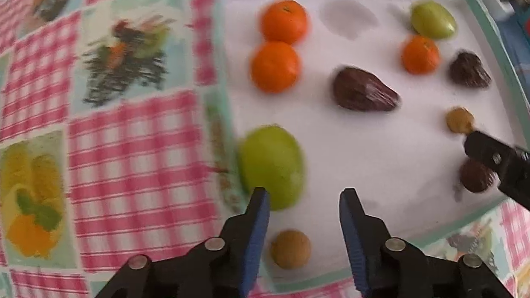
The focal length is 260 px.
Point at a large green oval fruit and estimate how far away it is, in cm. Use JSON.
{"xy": [270, 155], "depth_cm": 13.2}
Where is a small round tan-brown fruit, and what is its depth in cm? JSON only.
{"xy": [291, 247], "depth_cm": 13.9}
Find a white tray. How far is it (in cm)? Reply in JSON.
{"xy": [402, 159], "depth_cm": 17.9}
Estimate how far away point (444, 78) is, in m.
0.210
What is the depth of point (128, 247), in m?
0.130
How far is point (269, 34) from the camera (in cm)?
16.9
